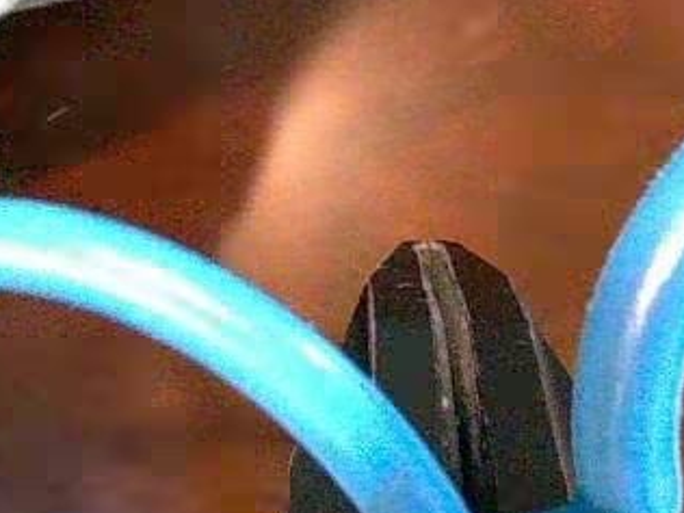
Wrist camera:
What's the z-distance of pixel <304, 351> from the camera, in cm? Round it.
7 centimetres, roughly.

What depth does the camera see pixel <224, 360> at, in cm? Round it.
Pixel <224, 360> sits about 7 centimetres away.

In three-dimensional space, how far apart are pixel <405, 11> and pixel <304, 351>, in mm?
About 101 millimetres, straight-line.

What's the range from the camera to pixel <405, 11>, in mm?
The camera is 155 millimetres from pixel <405, 11>.

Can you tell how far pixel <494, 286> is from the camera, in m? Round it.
0.09 metres or so.

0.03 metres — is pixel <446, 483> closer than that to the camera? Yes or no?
No

